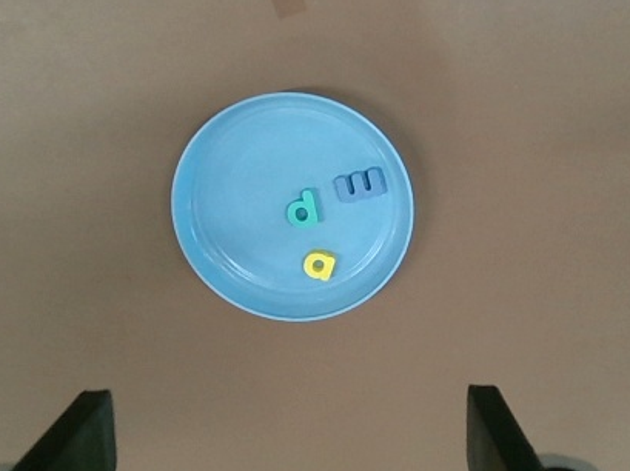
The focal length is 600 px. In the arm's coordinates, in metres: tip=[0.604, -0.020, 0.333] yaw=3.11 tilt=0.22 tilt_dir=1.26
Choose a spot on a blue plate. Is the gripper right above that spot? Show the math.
Blue plate: at (293, 211)
Spot straight below the gripper: (342, 128)
Error right in the picture ≈ -0.043 m
Error up in the picture ≈ -0.069 m
Picture right, in the arm's axes = (cos(yaw), sin(yaw)) = (cos(3.11), sin(3.11)) = (-1.000, 0.032)
Picture up, in the arm's axes = (-sin(yaw), cos(yaw)) = (-0.032, -1.000)
Move = error right × picture right + error up × picture up = -0.043 × (-1.000, 0.032) + (-0.069) × (-0.032, -1.000) = (0.045, 0.068) m
Goal = tip + move = (0.604, -0.020) + (0.045, 0.068) = (0.649, 0.048) m
Distance to move = √(0.045² + 0.068²) = 0.082 m
Lined up (within 0.02 m)? 0.082 ≥ 0.02, so no
